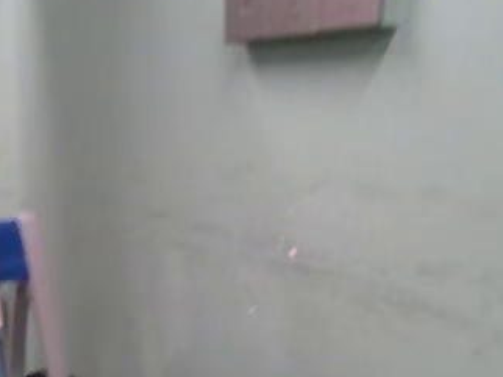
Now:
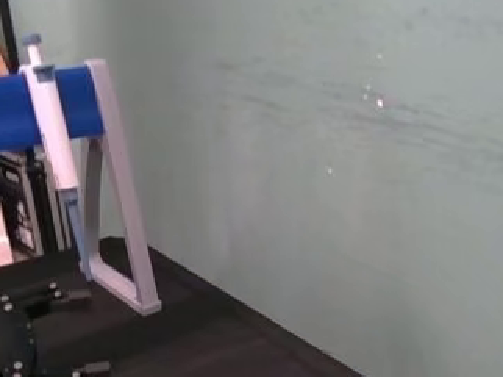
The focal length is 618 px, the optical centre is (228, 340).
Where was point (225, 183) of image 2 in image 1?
[158, 320]
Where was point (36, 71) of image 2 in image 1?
out of view
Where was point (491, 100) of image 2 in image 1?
[387, 254]
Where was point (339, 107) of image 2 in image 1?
[258, 254]
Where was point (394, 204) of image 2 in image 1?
[310, 342]
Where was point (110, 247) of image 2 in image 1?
out of view
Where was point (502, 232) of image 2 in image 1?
[406, 370]
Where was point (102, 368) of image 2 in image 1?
out of view
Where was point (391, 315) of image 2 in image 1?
out of view
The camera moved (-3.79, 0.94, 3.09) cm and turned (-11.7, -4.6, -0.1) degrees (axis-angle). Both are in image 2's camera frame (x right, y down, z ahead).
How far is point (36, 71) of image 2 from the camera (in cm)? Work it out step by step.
Same point in image 1: out of view, so can't triangulate
Estimated depth ≈ 58.7 cm
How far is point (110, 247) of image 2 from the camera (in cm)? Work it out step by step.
Same point in image 1: out of view, so can't triangulate
Estimated depth ≈ 92.0 cm
